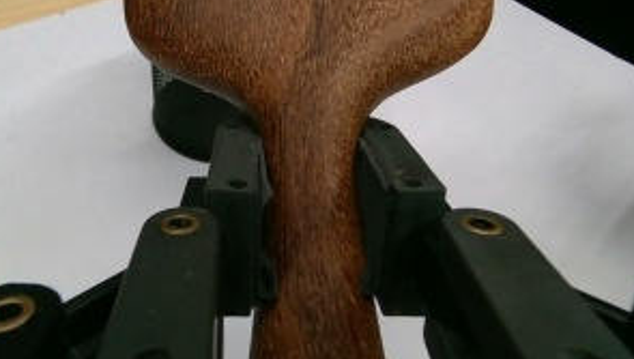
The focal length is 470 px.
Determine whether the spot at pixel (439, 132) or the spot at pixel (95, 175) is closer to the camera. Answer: The spot at pixel (95, 175) is nearer the lens.
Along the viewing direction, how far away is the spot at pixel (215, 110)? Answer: Around 10.6 inches.
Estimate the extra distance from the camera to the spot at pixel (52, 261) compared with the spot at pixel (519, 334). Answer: It's 6.7 inches farther away.
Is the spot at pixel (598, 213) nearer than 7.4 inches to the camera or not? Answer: No
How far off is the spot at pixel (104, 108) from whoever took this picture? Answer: 11.6 inches from the camera.
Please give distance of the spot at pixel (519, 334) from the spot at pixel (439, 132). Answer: It's about 11.9 inches.
